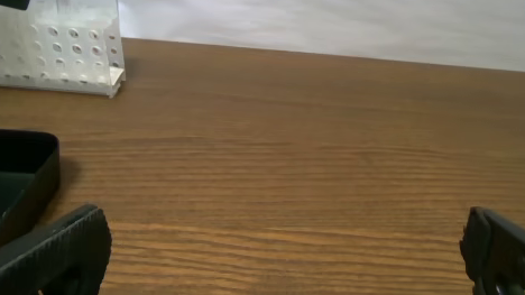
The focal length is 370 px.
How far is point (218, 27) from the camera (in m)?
0.604
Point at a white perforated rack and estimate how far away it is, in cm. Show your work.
Pixel: (43, 49)
Opposite edges: (25, 87), (31, 6)
Span in the image = sqrt((31 - 25)^2 + (87 - 6)^2) = 81 px
Real span: about 9.6 cm
Distance from the camera = focal length * real span / span in the image = 370 * 9.6 / 81 = 43.9 cm
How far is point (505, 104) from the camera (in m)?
0.558
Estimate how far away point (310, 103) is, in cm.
49.2
